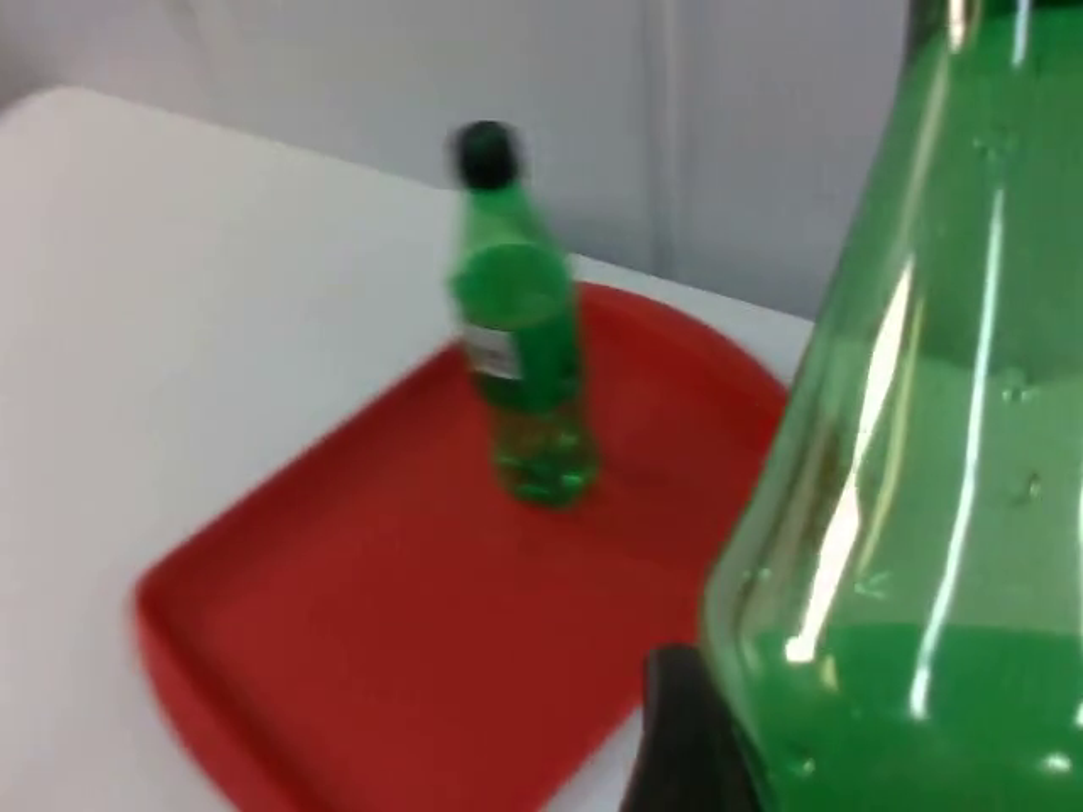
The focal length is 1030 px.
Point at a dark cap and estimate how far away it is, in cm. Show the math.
Pixel: (486, 153)
Endpoints: (480, 121), (493, 190)
Size in pixels = sqrt((493 - 480)^2 + (190 - 121)^2) = 70 px
Physical size ≈ 3.2 cm
Depth = focal length * physical size / size in pixels = 1030 * 3.2 / 70 = 47.1 cm
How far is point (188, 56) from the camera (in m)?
0.866
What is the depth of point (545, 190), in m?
0.762
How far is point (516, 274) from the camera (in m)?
0.472
